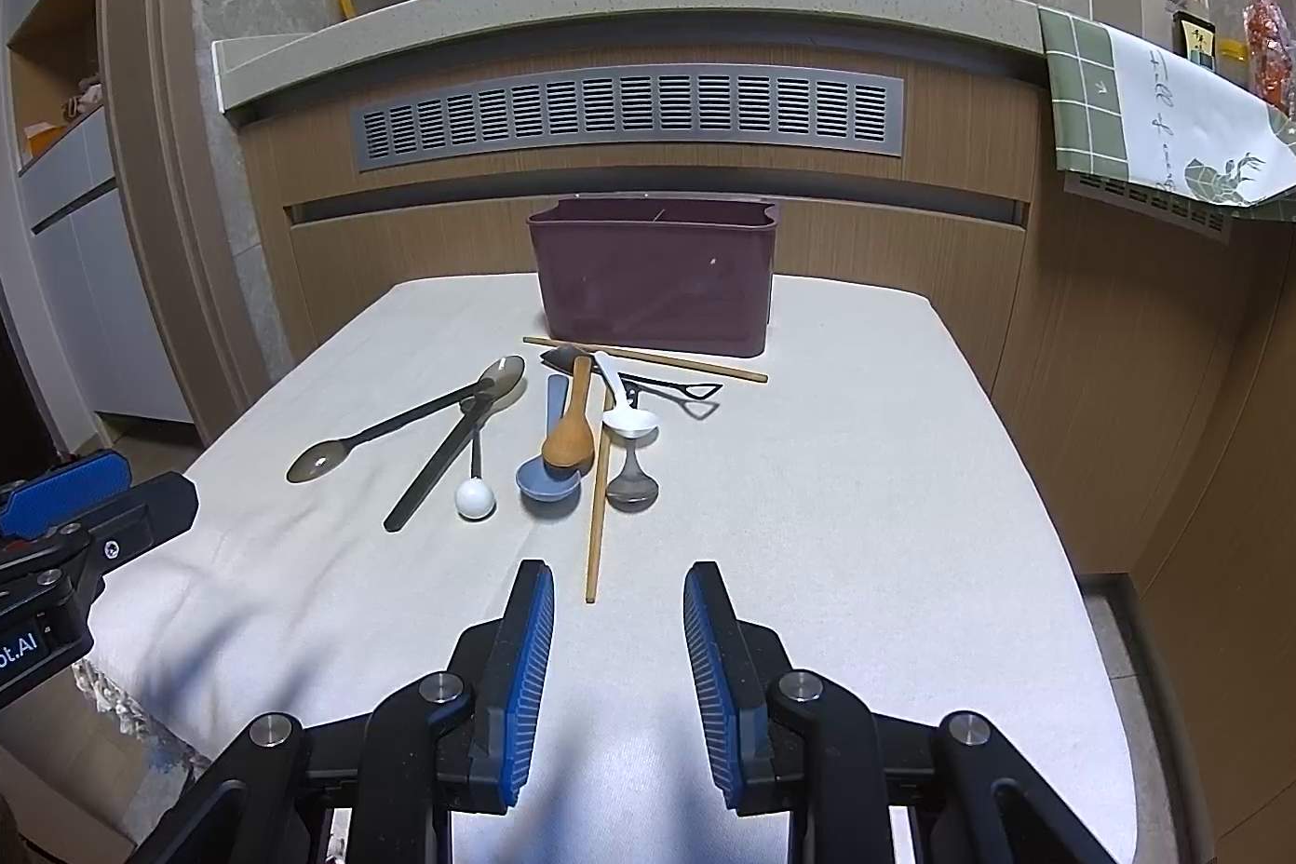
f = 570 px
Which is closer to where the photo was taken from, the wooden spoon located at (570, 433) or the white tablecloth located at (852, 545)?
The white tablecloth sits closer.
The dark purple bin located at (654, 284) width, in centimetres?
roughly 18.0 centimetres
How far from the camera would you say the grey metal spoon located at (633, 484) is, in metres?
0.313 metres or so.
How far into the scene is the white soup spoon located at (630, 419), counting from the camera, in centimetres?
It's roughly 35.5 centimetres from the lens.
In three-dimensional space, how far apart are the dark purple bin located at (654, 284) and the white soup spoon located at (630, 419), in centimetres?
Just about 12.1 centimetres.
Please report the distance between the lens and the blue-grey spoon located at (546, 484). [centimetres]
About 30.3 centimetres.
